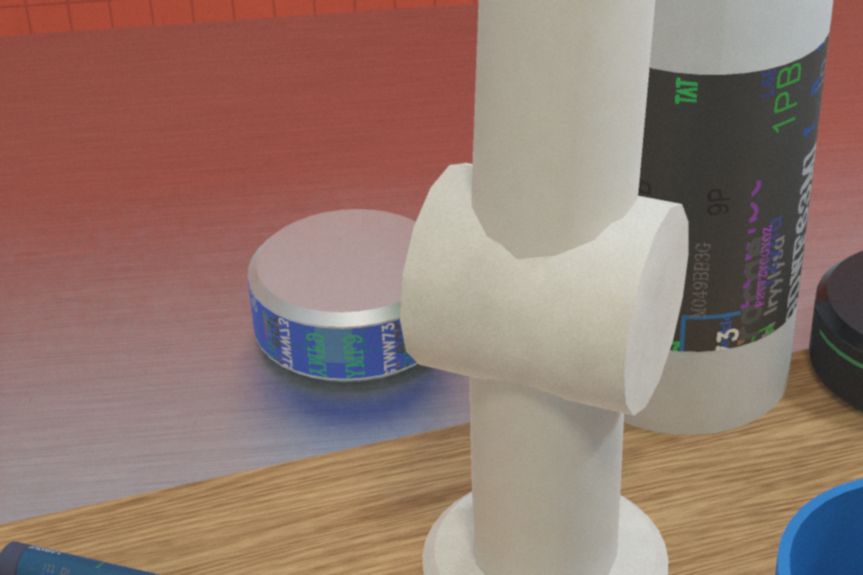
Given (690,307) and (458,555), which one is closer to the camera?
(458,555)

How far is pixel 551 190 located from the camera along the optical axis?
0.431 meters

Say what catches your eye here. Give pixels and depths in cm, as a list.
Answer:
- can (333, 295): 65.3 cm

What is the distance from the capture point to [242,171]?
2.640 ft

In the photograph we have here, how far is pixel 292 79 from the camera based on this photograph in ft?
2.900

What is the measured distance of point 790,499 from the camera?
23.44 inches

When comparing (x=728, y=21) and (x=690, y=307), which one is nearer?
(x=728, y=21)

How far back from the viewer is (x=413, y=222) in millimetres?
696

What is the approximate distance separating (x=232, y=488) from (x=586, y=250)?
0.737 ft

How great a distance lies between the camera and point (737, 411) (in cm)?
62.5

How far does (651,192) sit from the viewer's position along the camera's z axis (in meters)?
0.571

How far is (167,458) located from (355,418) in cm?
7.5

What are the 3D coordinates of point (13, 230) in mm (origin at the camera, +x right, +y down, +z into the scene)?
(-197, -27, 766)

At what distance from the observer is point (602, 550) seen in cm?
50.8

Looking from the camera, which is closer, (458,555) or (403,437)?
(458,555)

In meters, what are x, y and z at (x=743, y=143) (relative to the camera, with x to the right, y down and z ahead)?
(0.107, -0.049, 0.555)

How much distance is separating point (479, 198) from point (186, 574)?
20.4 centimetres

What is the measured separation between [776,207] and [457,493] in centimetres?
15.6
